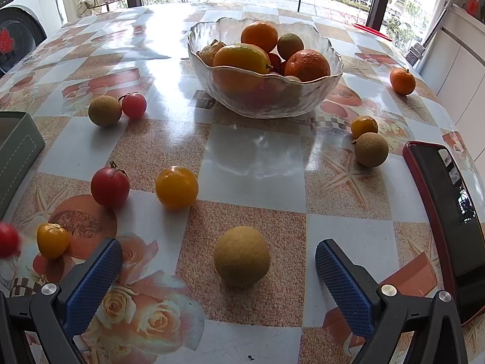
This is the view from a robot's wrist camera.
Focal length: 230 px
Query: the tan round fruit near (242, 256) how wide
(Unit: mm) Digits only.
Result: 25
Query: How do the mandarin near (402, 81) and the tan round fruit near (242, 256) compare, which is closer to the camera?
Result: tan round fruit
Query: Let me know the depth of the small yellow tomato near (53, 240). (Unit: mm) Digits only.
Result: 99
